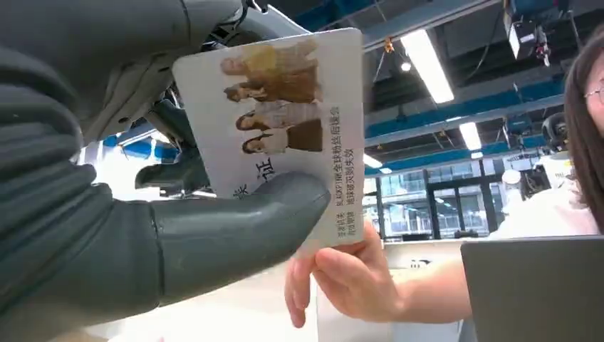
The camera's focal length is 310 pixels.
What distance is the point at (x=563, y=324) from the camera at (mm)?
about 178 millimetres
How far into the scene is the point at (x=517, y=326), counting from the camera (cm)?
about 19.0 centimetres
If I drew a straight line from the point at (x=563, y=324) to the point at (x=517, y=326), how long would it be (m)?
about 0.023 metres
